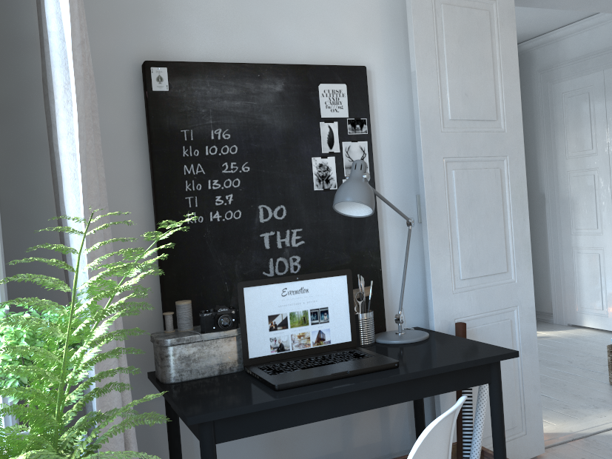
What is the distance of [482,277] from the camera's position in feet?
9.86

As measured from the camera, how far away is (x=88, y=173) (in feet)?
5.54

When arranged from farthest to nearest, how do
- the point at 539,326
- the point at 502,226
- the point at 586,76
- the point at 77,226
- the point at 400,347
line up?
the point at 539,326
the point at 586,76
the point at 502,226
the point at 400,347
the point at 77,226

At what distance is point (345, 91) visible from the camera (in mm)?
2806

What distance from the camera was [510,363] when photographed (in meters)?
3.08

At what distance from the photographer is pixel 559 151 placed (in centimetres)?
621

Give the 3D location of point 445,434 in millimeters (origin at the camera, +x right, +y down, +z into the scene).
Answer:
(329, 481, 1534)

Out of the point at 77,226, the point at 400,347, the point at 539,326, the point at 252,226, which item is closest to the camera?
the point at 77,226

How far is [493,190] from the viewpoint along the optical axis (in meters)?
3.04

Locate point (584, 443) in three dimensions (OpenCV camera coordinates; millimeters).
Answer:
(1429, 1100, 3330)

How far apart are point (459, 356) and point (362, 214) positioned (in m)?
0.61

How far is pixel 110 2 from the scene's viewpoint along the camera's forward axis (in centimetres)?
249

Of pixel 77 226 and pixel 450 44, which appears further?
pixel 450 44

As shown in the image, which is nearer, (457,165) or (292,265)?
(292,265)

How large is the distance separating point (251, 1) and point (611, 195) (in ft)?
13.8

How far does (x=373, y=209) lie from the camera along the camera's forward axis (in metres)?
2.31

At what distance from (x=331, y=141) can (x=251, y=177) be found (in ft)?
1.28

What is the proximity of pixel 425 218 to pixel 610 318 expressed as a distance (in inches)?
149

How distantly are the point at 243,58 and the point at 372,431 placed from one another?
171cm

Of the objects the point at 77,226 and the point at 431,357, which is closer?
the point at 77,226

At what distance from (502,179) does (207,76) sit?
1460 millimetres

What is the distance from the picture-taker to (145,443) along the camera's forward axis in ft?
8.30

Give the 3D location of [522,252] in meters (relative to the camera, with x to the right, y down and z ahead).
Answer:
(1.05, 0.11, 3.14)
